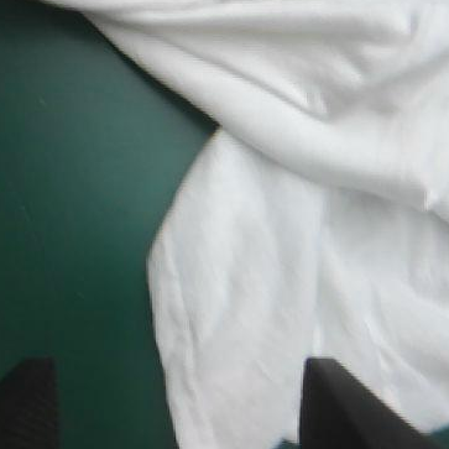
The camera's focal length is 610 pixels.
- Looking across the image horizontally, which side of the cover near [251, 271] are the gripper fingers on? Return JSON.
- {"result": "left"}
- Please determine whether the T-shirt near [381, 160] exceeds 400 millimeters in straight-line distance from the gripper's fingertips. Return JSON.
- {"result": false}
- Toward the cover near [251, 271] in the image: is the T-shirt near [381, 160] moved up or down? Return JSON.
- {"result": "down"}
